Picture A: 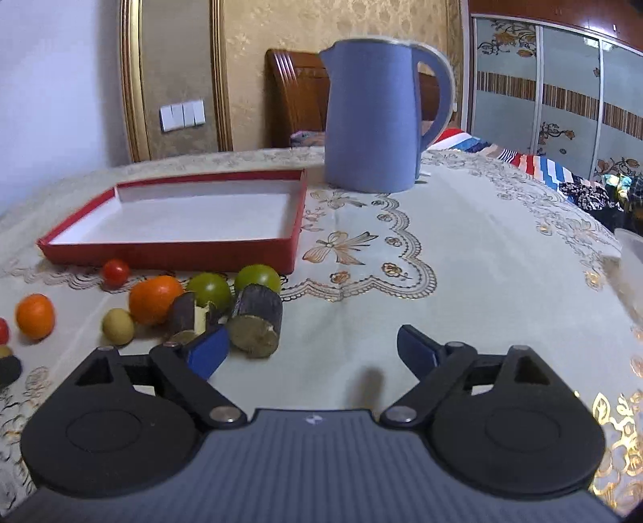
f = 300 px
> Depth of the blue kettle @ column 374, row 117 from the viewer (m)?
0.384 m.
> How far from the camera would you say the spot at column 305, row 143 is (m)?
1.155 m.
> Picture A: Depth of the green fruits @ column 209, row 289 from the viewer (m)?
0.199 m.
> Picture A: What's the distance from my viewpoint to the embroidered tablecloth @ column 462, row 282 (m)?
0.241 m.
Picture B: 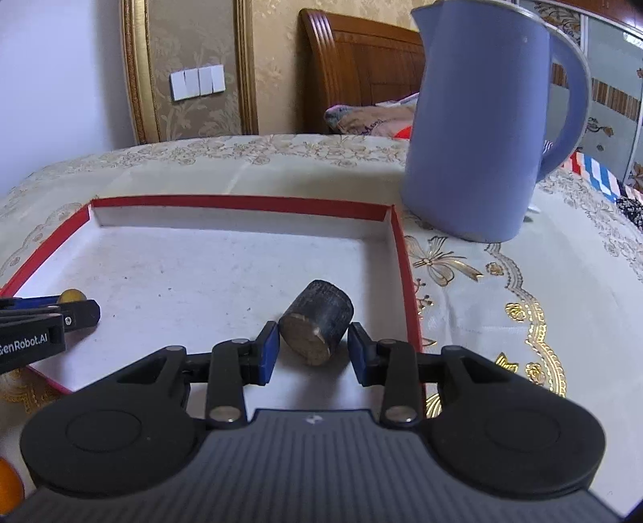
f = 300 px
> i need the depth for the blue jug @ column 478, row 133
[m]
0.218 m.
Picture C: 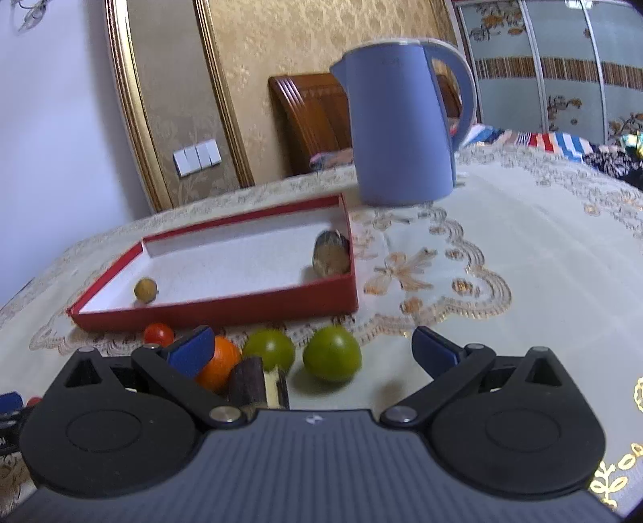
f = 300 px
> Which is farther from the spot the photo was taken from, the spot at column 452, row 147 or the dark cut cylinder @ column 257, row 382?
The spot at column 452, row 147.
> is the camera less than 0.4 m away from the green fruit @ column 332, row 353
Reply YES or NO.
YES.
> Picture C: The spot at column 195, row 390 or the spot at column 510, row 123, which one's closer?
The spot at column 195, row 390.
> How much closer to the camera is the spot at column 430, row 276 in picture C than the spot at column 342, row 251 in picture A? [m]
0.044 m.
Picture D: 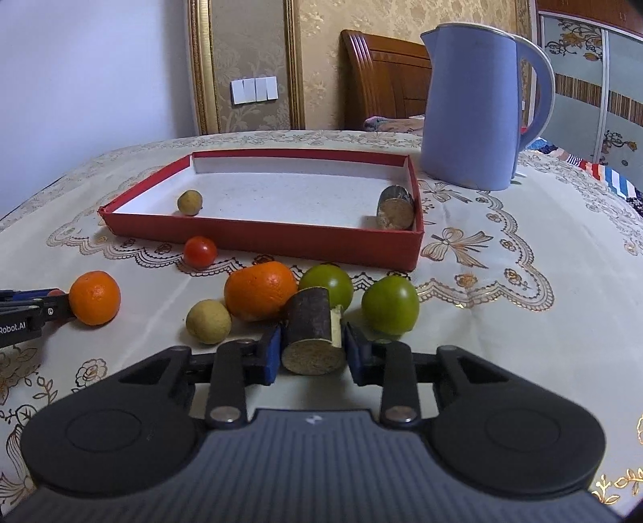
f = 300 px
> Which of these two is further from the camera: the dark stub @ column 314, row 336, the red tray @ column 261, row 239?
The red tray.
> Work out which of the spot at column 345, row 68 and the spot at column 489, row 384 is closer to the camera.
The spot at column 489, row 384.
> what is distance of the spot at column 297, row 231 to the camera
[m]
0.221 m.
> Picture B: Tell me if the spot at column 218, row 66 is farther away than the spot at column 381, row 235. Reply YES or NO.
YES.
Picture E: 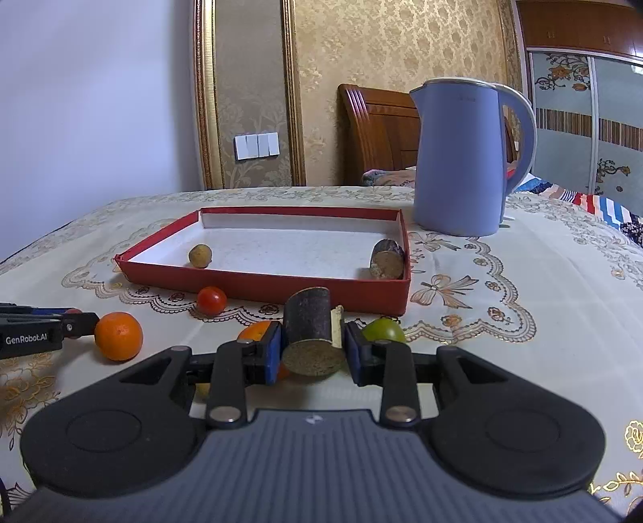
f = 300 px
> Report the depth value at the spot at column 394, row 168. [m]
1.359 m.
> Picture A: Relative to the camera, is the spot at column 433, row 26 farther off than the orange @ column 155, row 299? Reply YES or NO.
YES.
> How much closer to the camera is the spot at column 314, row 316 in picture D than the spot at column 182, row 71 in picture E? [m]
0.777 m.
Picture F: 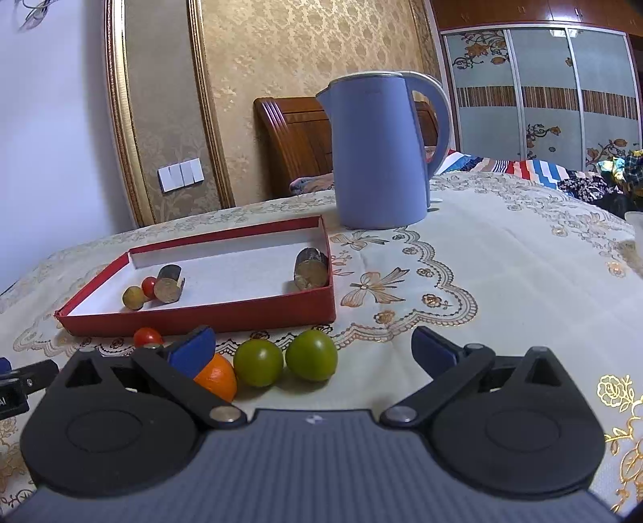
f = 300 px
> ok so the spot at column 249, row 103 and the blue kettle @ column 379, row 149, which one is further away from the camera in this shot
The spot at column 249, row 103.
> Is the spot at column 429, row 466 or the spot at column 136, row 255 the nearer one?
The spot at column 429, row 466.
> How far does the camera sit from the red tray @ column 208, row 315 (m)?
0.242 m.
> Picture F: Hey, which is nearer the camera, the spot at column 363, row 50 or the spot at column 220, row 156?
The spot at column 220, row 156.
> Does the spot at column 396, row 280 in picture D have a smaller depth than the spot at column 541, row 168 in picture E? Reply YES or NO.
YES.
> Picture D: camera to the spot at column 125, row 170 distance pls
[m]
0.518 m.
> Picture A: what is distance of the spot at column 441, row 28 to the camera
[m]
1.941 m.
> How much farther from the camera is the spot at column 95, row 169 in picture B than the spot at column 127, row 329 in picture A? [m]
0.280 m.
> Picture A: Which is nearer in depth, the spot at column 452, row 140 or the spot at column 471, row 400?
The spot at column 471, row 400.
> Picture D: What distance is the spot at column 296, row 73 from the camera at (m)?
1.001 m.
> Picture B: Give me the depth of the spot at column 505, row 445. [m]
0.040 m.
